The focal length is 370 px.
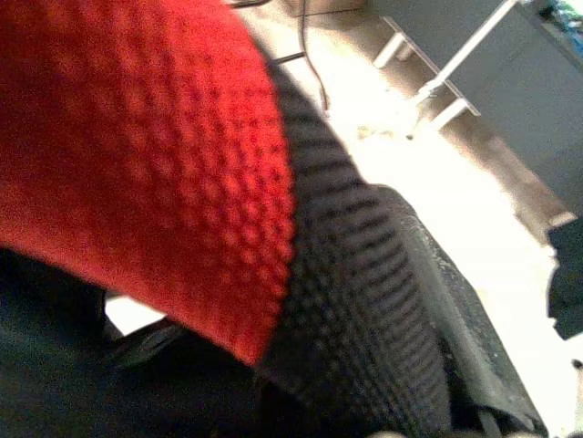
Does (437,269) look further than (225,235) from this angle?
Yes

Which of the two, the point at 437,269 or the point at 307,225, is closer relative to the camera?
the point at 307,225

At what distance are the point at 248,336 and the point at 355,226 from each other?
24mm

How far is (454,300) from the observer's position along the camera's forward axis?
68mm

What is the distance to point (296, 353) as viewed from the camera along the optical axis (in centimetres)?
5.8

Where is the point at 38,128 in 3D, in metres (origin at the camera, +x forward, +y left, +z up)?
(0.049, 0.034, 0.012)

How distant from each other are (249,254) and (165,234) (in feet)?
0.037

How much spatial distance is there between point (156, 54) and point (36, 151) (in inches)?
0.84

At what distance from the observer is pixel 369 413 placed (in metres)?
0.062

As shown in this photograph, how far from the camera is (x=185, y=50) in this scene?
0.152 feet

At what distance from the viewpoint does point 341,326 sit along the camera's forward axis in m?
0.056

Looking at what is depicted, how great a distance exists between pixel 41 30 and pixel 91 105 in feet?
0.036

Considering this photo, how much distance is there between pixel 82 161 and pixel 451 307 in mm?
65

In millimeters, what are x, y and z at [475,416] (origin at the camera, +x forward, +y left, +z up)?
(67, -34, -37)

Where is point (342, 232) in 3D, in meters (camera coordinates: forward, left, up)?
(0.056, -0.008, -0.003)

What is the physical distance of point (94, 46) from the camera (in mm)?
48

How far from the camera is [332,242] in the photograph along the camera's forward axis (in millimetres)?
55

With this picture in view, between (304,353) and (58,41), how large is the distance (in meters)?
0.055

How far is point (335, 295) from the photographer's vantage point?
0.055 meters

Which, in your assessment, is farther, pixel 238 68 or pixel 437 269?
pixel 437 269

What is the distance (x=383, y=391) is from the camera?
61 mm
